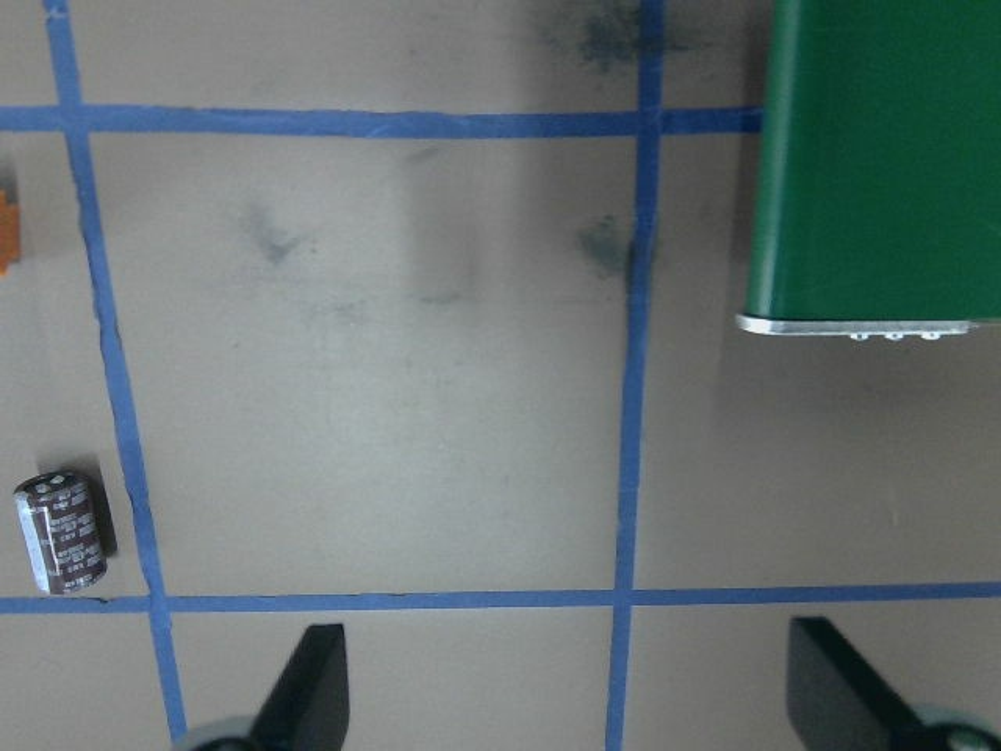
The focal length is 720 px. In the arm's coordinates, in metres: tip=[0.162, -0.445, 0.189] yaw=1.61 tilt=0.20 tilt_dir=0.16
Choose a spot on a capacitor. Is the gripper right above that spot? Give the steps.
Capacitor: pixel (53, 501)
Where the gripper would land: (520, 378)
Offset right in the picture ≈ -0.212 m
Offset up in the picture ≈ -0.044 m
Picture right, in the arm's axes = (cos(yaw), sin(yaw)) = (cos(1.61), sin(1.61)) = (-0.039, 0.999)
Picture up, in the arm's axes = (-sin(yaw), cos(yaw)) = (-0.999, -0.039)
Move = offset right × picture right + offset up × picture up = -0.212 × (-0.039, 0.999) + (-0.044) × (-0.999, -0.039) = (0.052, -0.210) m
Goal = tip + move = (0.162, -0.445) + (0.052, -0.210) = (0.214, -0.655) m
Length of the move = √(0.052² + (-0.210)²) = 0.216 m
Lined up (within 0.02 m)? 0.216 ≥ 0.02, so no
